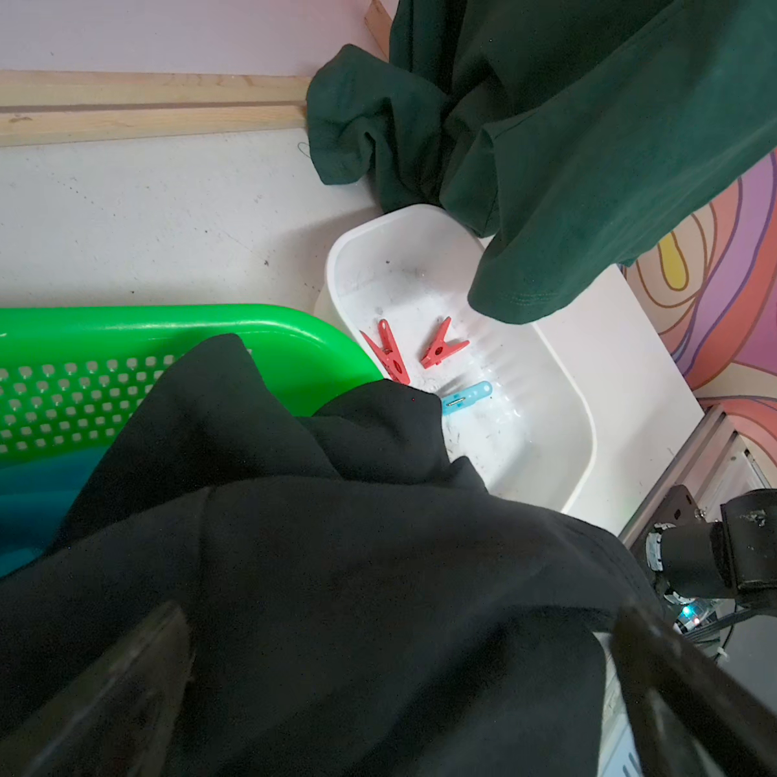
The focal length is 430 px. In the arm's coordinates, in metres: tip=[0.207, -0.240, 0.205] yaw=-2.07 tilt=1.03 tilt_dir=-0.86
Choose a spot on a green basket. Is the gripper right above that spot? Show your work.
Green basket: pixel (41, 322)
Spot straight below the gripper: (223, 619)
Gap right in the image ≈ -0.101 m
Gap up in the image ≈ 0.097 m
Image right, in the arm's axes = (cos(yaw), sin(yaw)) = (cos(-2.07), sin(-2.07)) = (-0.479, -0.878)
Image up, in the arm's axes = (-sin(yaw), cos(yaw)) = (0.878, -0.479)
Move = gap right · image right + gap up · image up = -0.101 · (-0.479, -0.878) + 0.097 · (0.878, -0.479) = (0.134, 0.042) m
Goal = tip + move = (0.207, -0.240) + (0.134, 0.042) = (0.341, -0.198) m
Distance to move = √(0.134² + 0.042²) = 0.140 m
Lined up (within 0.02 m)? 0.140 ≥ 0.02, so no
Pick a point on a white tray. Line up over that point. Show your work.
White tray: pixel (575, 431)
Spot straight below the gripper: (223, 619)
Gap right in the image ≈ 0.259 m
Gap up in the image ≈ 0.133 m
Image right, in the arm's axes = (cos(yaw), sin(yaw)) = (cos(-2.07), sin(-2.07)) = (-0.479, -0.878)
Image up, in the arm's axes = (-sin(yaw), cos(yaw)) = (0.878, -0.479)
Move = gap right · image right + gap up · image up = 0.259 · (-0.479, -0.878) + 0.133 · (0.878, -0.479) = (-0.007, -0.291) m
Goal = tip + move = (0.207, -0.240) + (-0.007, -0.291) = (0.200, -0.531) m
Distance to move = √((-0.007)² + (-0.291)²) = 0.291 m
Lined up to begin with (within 0.02 m)? 0.291 ≥ 0.02, so no
